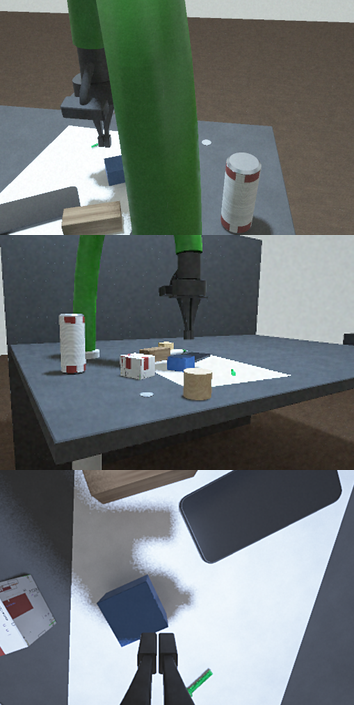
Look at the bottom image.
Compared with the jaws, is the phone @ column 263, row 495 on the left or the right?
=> right
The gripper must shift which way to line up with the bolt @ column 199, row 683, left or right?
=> right
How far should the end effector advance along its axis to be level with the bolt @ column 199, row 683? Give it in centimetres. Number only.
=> 6.9
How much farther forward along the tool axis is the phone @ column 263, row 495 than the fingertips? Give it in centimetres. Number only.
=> 6.8
